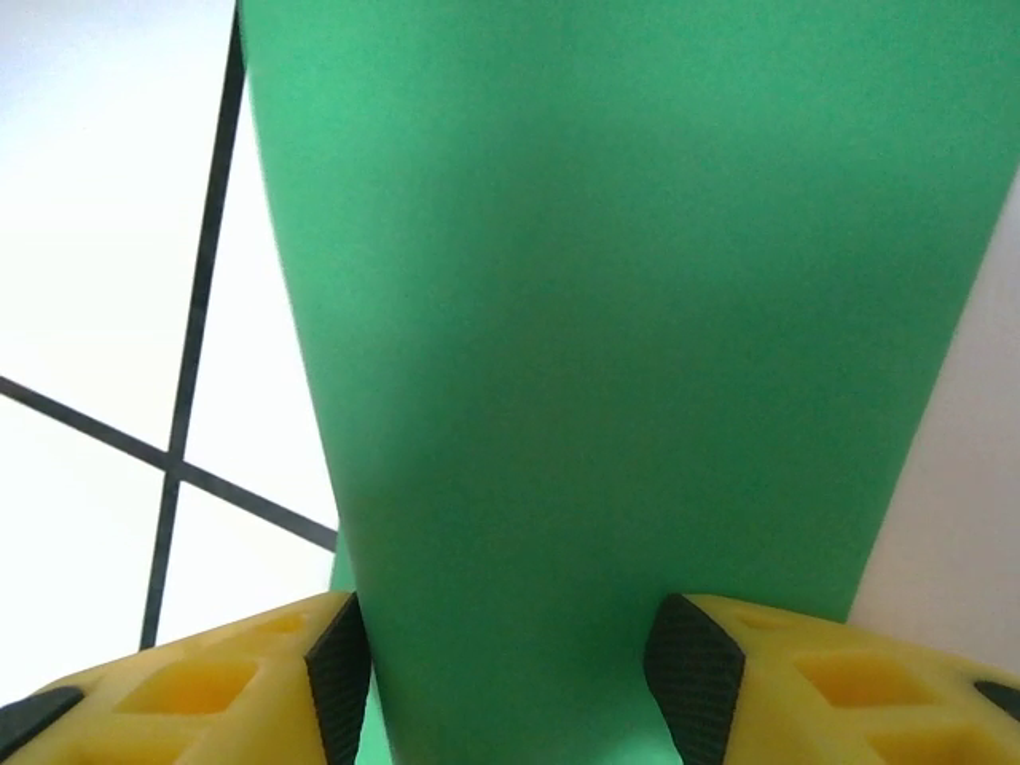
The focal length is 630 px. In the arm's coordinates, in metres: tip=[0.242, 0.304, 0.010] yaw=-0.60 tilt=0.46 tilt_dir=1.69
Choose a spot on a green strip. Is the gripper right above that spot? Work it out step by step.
Green strip: at (631, 262)
Where the gripper would land: (523, 621)
Offset right in the picture ≈ 0.015 m
Offset up in the picture ≈ 0.052 m
Picture right, in the arm's axes = (cos(yaw), sin(yaw)) = (cos(-0.60), sin(-0.60)) = (0.825, -0.565)
Picture up, in the arm's axes = (-sin(yaw), cos(yaw)) = (0.565, 0.825)
Move = offset right × picture right + offset up × picture up = 0.015 × (0.825, -0.565) + 0.052 × (0.565, 0.825) = (0.042, 0.034) m
Target = tip + move = (0.242, 0.304) + (0.042, 0.034) = (0.284, 0.338) m
Length of the move = √(0.042² + 0.034²) = 0.054 m
Lined up (within 0.02 m)? 0.054 ≥ 0.02, so no
